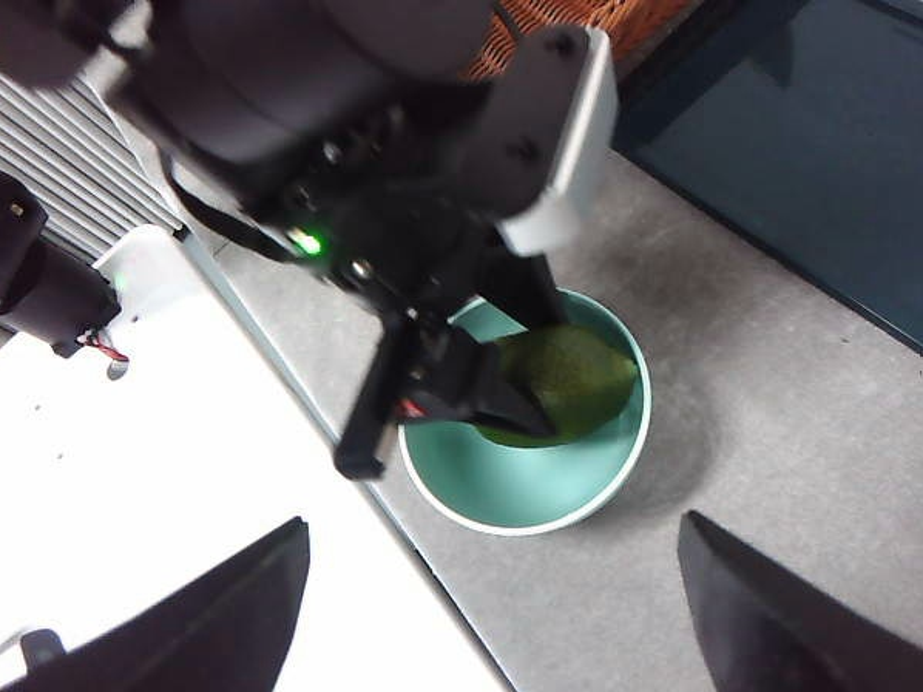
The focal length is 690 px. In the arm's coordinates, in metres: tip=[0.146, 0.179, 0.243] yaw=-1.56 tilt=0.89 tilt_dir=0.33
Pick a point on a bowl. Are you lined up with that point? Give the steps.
Bowl: at (520, 481)
Where the gripper would land if lowered vertically: (671, 645)
Error right in the picture ≈ -0.065 m
Error up in the picture ≈ 0.078 m
Picture right, in the arm's axes = (cos(yaw), sin(yaw)) = (cos(-1.56), sin(-1.56)) = (0.011, -1.000)
Picture up, in the arm's axes = (-sin(yaw), cos(yaw)) = (1.000, 0.011)
Move = error right × picture right + error up × picture up = -0.065 × (0.011, -1.000) + 0.078 × (1.000, 0.011) = (0.077, 0.066) m
New position = tip + move = (0.146, 0.179) + (0.077, 0.066) = (0.223, 0.245) m
Length of the move = √(0.077² + 0.066²) = 0.101 m
Lined up (within 0.02 m)? 0.101 ≥ 0.02, so no
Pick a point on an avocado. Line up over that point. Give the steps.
Avocado: at (567, 385)
Where the gripper would land if lowered vertically: (671, 645)
Error right in the picture ≈ -0.022 m
Error up in the picture ≈ 0.094 m
Picture right, in the arm's axes = (cos(yaw), sin(yaw)) = (cos(-1.56), sin(-1.56)) = (0.011, -1.000)
Picture up, in the arm's axes = (-sin(yaw), cos(yaw)) = (1.000, 0.011)
Move = error right × picture right + error up × picture up = -0.022 × (0.011, -1.000) + 0.094 × (1.000, 0.011) = (0.094, 0.023) m
New position = tip + move = (0.146, 0.179) + (0.094, 0.023) = (0.240, 0.202) m
Length of the move = √(0.094² + 0.023²) = 0.097 m
Already lined up (within 0.02 m)? 0.097 ≥ 0.02, so no
